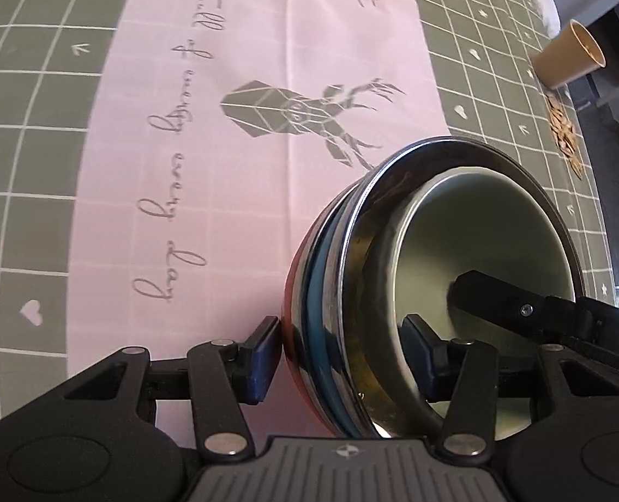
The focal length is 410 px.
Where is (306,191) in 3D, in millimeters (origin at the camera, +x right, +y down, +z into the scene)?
(-2, -41, 281)

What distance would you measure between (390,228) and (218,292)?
0.15m

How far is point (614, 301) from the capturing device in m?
0.39

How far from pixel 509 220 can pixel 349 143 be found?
0.571 feet

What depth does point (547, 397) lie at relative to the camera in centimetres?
7.0

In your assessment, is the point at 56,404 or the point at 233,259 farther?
the point at 233,259

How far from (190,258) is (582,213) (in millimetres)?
432

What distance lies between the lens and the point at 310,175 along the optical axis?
285 mm

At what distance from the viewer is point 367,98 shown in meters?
0.32

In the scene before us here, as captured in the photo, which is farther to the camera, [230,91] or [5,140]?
[230,91]

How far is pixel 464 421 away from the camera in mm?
66

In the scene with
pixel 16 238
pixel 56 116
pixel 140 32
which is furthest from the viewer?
pixel 140 32

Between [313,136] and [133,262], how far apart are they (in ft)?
0.51

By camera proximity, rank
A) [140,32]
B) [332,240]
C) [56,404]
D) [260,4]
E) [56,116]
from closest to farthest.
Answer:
[56,404], [332,240], [56,116], [140,32], [260,4]

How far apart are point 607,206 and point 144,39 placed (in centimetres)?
223.3

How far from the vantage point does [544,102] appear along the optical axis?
438mm

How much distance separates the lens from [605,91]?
2127 millimetres

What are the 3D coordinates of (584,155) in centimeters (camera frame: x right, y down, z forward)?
(37.0, -12.6, 44.8)

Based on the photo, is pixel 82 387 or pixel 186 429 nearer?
pixel 82 387

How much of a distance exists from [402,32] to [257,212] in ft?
0.84

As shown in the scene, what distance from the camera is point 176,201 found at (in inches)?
9.72

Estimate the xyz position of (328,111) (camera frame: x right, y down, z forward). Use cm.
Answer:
(1.3, -10.8, 30.4)

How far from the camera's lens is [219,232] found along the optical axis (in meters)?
0.25
